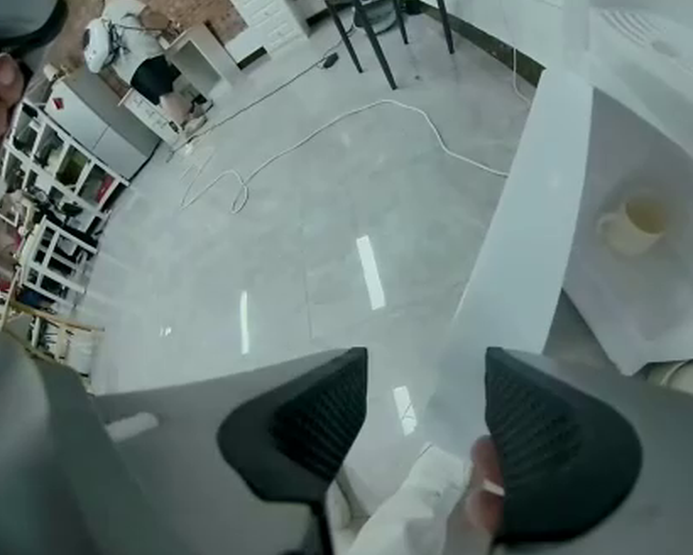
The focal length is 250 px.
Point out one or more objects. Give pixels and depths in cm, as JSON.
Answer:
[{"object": "cup", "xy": [632, 227], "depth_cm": 20.5}]

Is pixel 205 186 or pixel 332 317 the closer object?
pixel 332 317

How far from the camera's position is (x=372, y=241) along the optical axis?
643 millimetres

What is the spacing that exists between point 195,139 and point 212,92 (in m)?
0.963

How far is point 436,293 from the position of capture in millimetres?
513

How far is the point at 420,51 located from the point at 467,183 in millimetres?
901

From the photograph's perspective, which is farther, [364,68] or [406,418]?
[364,68]

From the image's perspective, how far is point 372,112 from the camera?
2.774 ft

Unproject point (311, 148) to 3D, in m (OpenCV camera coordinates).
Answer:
(-0.159, -0.506, 0.949)

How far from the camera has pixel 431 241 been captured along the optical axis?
0.555 meters

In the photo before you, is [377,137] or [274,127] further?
[274,127]

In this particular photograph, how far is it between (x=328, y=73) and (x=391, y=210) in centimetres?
117.6

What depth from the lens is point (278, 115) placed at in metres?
1.262

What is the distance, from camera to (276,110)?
4.296 ft

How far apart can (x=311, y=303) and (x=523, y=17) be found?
1008 millimetres

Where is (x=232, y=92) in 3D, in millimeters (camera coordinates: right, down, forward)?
(-1252, -1738, 2116)

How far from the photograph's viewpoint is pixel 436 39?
0.852 m

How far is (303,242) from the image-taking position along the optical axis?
0.772m
